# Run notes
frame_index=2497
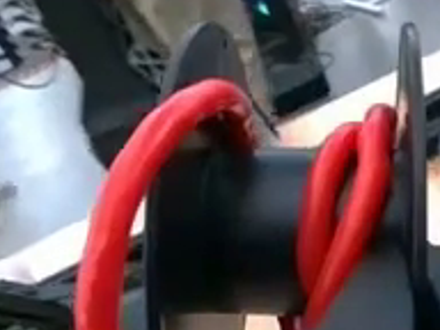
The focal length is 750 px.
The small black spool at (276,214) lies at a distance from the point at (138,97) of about 42.1 cm.
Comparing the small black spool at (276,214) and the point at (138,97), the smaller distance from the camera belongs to the small black spool at (276,214).
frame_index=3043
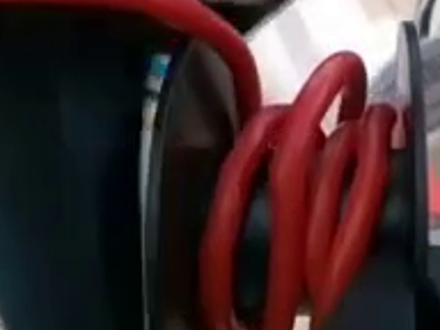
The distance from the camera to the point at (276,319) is 10.8 cm.
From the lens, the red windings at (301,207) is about 10.6 cm away.
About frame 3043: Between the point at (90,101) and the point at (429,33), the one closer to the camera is the point at (90,101).
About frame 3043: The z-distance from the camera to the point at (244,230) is 11.1 cm.
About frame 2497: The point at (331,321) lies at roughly 7.7 cm from the camera.
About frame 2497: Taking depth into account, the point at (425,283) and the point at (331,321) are 1.6 cm apart.
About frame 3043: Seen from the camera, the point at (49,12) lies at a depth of 10.3 cm.
